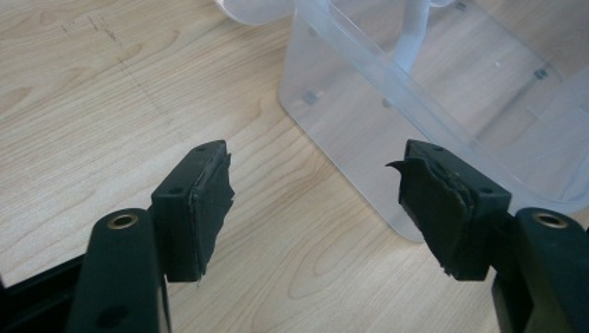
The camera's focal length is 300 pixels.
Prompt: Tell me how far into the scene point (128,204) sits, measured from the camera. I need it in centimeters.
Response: about 19.1 centimetres

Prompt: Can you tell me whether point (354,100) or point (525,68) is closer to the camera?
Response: point (354,100)

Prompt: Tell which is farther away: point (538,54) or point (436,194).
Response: point (538,54)

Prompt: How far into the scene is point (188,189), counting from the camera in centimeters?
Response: about 7.6 centimetres

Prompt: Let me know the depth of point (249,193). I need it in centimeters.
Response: about 21.0 centimetres

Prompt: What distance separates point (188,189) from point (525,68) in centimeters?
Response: about 40.3 centimetres

